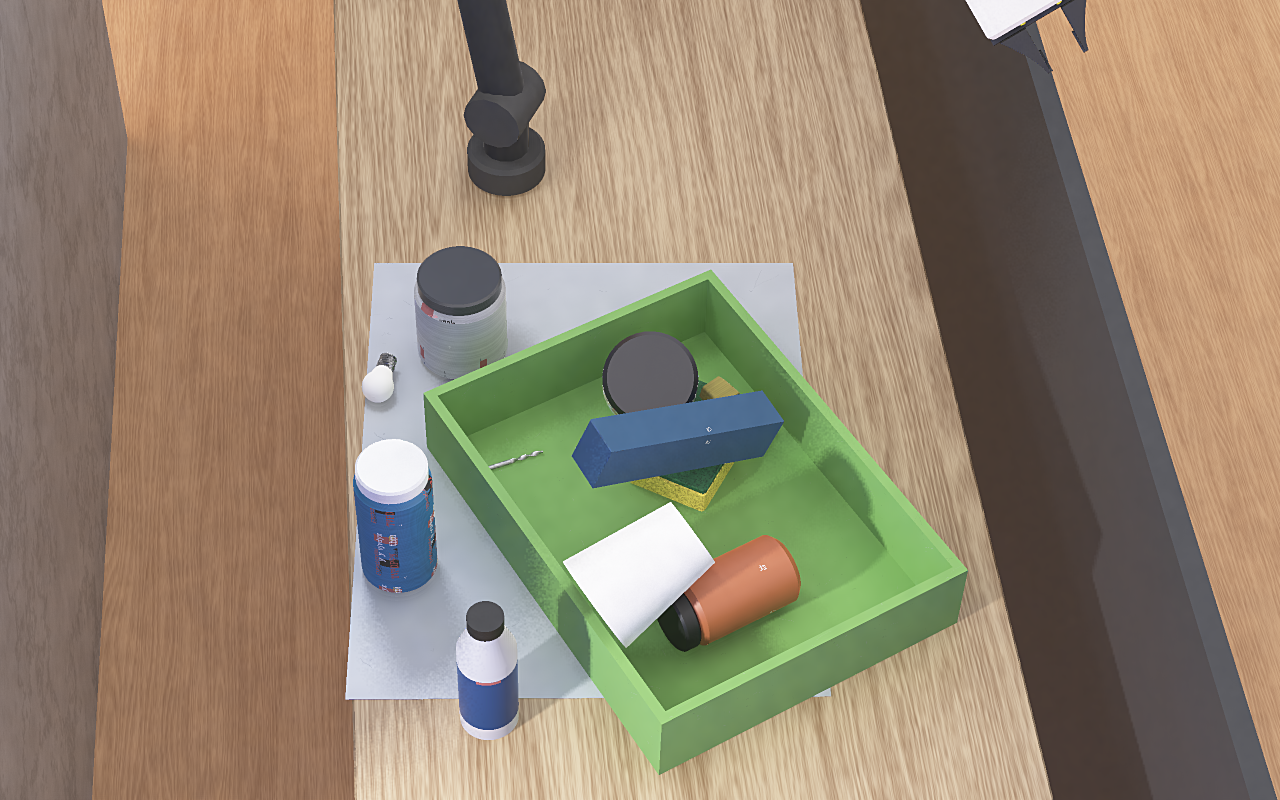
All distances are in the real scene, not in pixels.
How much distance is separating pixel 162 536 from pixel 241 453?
168mm

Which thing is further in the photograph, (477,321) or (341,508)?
(341,508)

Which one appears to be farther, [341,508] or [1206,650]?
[341,508]

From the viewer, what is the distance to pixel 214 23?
12.694 ft

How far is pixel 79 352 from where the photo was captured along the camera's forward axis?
3.062m

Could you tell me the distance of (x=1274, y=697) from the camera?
10.101 feet

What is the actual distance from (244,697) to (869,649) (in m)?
1.233

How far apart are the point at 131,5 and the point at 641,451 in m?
2.130

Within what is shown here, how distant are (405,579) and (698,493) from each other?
0.880 ft

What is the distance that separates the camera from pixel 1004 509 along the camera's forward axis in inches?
99.00

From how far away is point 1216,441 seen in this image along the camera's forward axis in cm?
335.2

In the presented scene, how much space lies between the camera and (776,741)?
200.5 centimetres

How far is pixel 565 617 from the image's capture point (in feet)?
6.678

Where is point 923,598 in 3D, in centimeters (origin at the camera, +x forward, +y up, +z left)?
(202.1, -16.5, -23.5)

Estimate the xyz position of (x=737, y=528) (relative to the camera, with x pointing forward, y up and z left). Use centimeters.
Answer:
(214.4, -11.3, -8.6)

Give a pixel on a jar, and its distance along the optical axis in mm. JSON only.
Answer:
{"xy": [460, 311], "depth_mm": 2180}

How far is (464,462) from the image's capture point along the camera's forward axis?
2.116 meters

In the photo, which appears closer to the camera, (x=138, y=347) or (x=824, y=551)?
(x=824, y=551)

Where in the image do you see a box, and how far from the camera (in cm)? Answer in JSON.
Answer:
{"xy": [676, 438], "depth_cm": 206.1}
